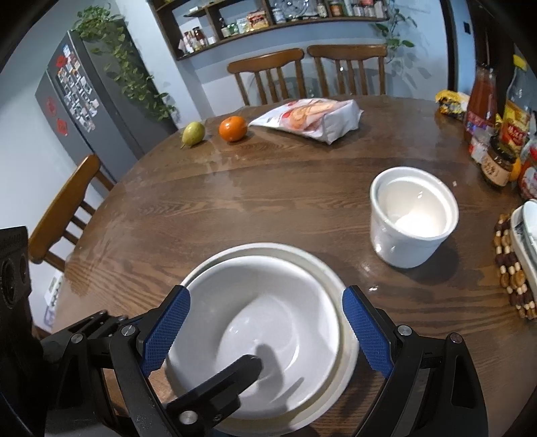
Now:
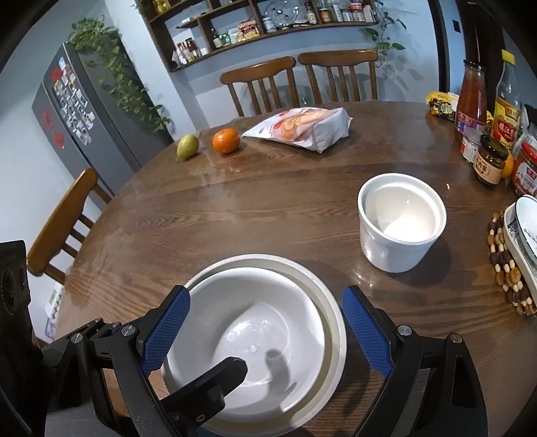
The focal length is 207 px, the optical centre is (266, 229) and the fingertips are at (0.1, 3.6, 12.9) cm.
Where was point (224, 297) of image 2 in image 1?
[229, 287]
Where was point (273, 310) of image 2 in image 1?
[279, 301]
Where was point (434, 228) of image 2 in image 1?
[445, 225]
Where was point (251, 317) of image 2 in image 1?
[256, 309]
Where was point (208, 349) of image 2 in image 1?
[212, 344]
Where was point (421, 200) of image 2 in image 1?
[432, 196]
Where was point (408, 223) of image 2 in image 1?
[418, 218]
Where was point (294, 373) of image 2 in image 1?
[302, 368]
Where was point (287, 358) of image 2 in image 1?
[294, 352]
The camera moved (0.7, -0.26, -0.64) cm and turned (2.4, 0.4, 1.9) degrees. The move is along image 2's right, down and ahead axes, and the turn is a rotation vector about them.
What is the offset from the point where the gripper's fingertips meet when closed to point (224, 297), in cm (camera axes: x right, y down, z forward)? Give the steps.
Match in image 1: (229, 287)
Lens distortion: small
Corrected for the turn = (229, 287) rotated by (-2.4, -0.4, -1.9) degrees = (229, 298)
Disparity in x = 229 - 224 = 5 px, too small to triangulate
Depth ≈ 17.2 cm
Right of the camera ≈ -3.7 cm
Down from the camera ≈ 5.9 cm
From the fingertips = (right, down, depth) - fingertips = (-3.7, 5.9, 17.2) - (0.1, 3.6, 12.9) = (-3.8, 2.3, 4.3) cm
Between the fingers? no
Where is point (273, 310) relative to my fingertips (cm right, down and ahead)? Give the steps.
Match in image 1: (279, 301)
Lens distortion: small
Corrected for the turn = (279, 301) rotated by (-2.4, -0.4, -1.9) degrees = (280, 310)
Disparity in x = 280 - 273 = 7 px, too small to triangulate
Depth ≈ 17.1 cm
Right of the camera ≈ 0.5 cm
Down from the camera ≈ 7.0 cm
From the fingertips = (right, down, depth) - fingertips = (0.5, 7.0, 17.1) - (0.1, 3.6, 12.9) = (0.4, 3.4, 4.2) cm
Between the fingers? no
